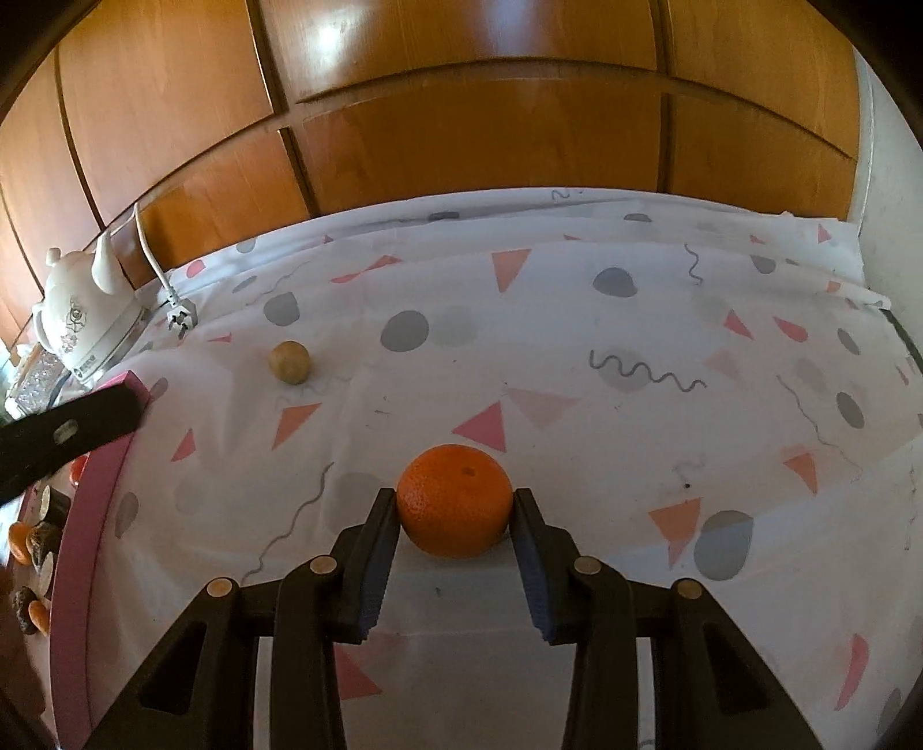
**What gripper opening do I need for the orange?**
roughly 3.6 cm

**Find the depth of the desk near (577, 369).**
roughly 17.3 cm

